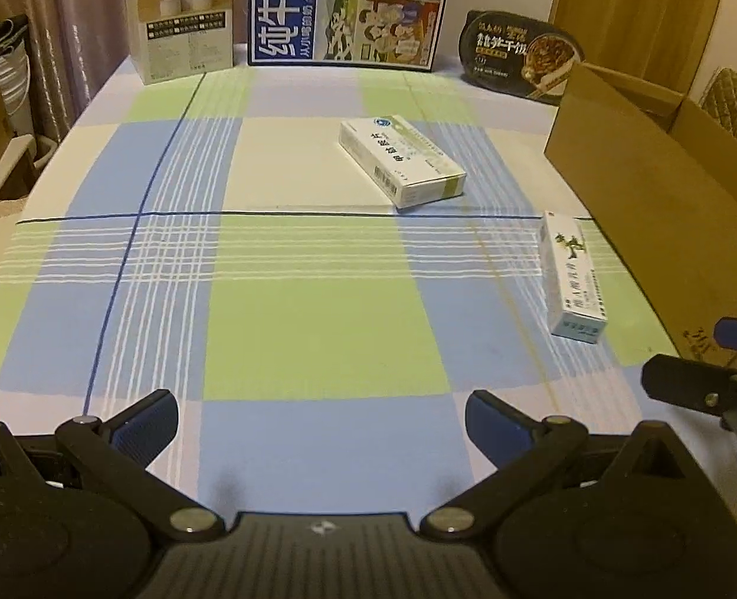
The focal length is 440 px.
Comparing how far point (314,124) and point (569,7) are from the camera, the nearer is point (314,124).
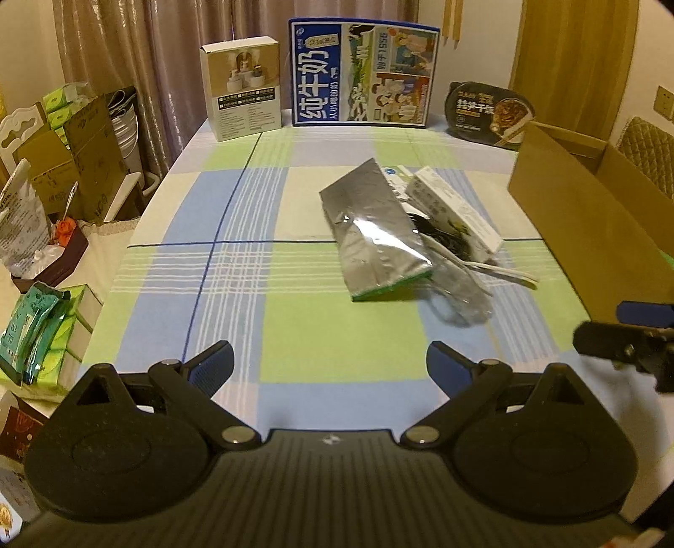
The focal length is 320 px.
Comparing how far point (209,275) and point (248,350) are from the camera, the nearer is point (248,350).
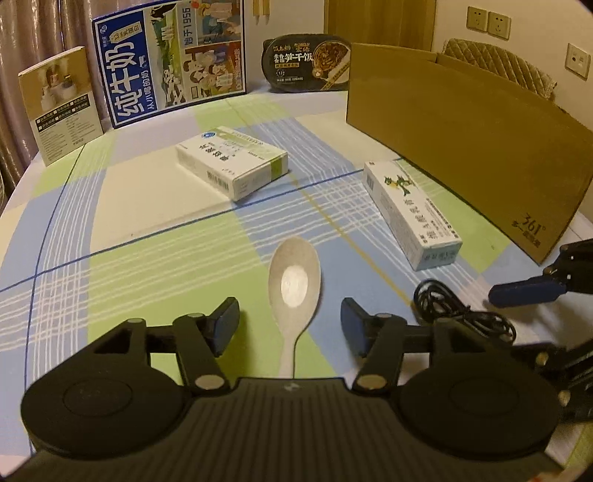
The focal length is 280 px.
Comparing how far point (249,345) and point (156,42) are from the camera, the nearer is point (249,345).
